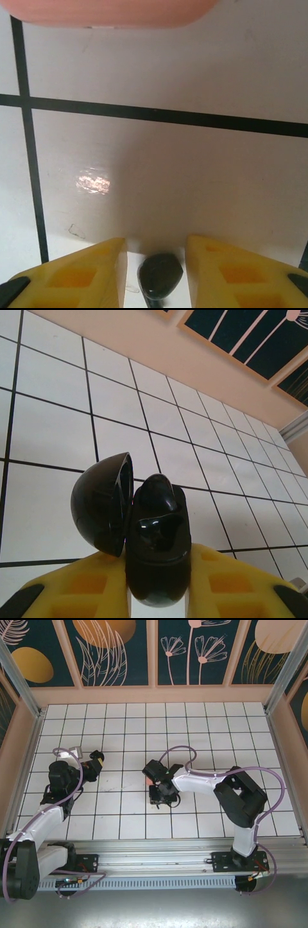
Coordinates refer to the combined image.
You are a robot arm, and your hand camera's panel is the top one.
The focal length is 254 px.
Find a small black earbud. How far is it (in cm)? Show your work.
Position in the image: (161, 275)
Edge pixels: (140, 287), (183, 271)
Size in pixels = √((183 − 140)² + (287 − 271)²) = 46 px
Real size ≈ 1.7 cm
Distance = focal length × real size ÷ size in pixels = 254 × 1.7 ÷ 46 = 9.4 cm
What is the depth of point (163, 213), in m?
0.09
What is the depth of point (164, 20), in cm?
5.8
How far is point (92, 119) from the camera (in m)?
0.08
